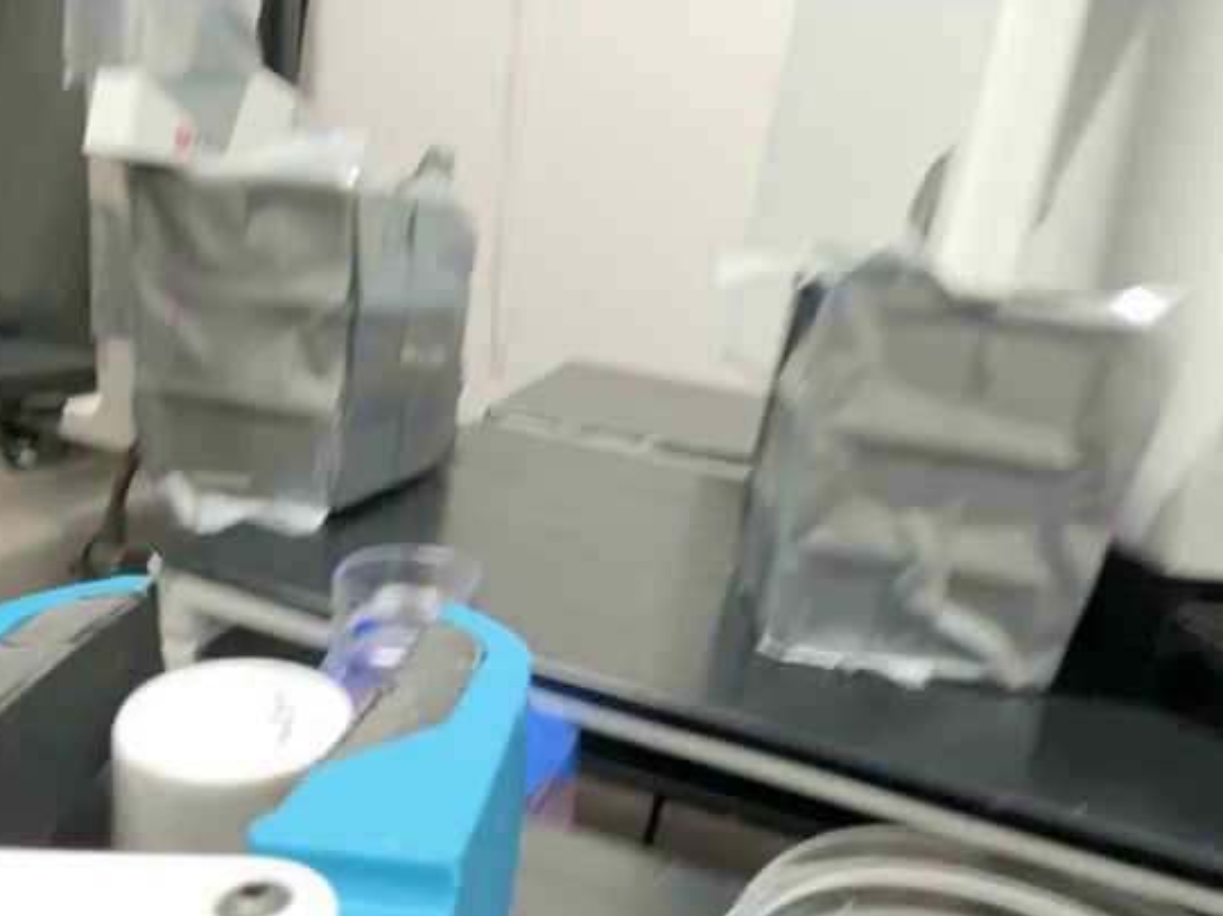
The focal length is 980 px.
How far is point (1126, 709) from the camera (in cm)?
29.2
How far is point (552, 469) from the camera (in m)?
0.462
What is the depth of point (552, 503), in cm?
41.2
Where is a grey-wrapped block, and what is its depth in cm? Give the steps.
Pixel: (952, 442)
Edges: (919, 681), (974, 298)
Size in the image = √((974 − 919)² + (681 − 298)²) = 387 px
Physical size ≈ 11.1 cm
Distance from the camera = focal length × physical size / size in the image = 980 × 11.1 / 387 = 28.1 cm
